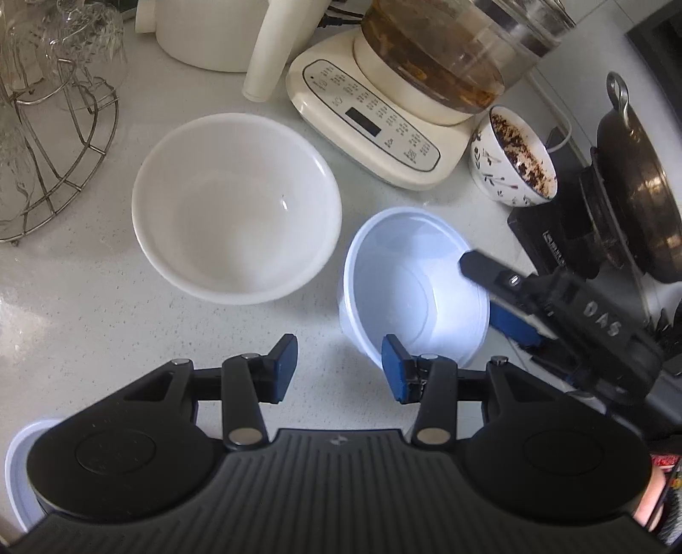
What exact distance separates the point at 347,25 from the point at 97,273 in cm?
37.2

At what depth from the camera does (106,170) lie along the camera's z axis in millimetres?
178

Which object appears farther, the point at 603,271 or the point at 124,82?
the point at 603,271

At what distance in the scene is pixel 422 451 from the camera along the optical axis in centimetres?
5.5

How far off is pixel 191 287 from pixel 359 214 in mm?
152

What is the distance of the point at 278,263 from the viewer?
0.689ft

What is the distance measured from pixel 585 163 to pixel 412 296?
692 mm

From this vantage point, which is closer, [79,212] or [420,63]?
[79,212]

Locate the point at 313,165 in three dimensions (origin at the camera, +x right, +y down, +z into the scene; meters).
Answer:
(-0.017, -0.064, 0.194)

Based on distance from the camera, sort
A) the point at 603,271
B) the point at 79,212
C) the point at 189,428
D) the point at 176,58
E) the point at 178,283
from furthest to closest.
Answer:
the point at 603,271 → the point at 176,58 → the point at 79,212 → the point at 178,283 → the point at 189,428

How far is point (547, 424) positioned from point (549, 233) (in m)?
0.398

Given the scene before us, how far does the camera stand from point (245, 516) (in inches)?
1.49

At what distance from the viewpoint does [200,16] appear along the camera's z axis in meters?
0.173

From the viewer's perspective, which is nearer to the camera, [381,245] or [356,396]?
[356,396]

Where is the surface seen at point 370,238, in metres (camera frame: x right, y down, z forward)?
(0.019, -0.019, 0.205)

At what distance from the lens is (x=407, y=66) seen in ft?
0.747

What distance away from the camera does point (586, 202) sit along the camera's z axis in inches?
15.85

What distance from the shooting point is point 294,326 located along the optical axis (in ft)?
0.684

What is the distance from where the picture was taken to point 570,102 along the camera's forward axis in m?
0.551

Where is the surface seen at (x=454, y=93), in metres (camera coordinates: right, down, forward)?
(0.101, -0.154, 0.240)

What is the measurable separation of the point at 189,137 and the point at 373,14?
20.2cm

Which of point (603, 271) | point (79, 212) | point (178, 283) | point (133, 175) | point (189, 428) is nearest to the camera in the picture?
point (189, 428)

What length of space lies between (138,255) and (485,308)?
0.245m
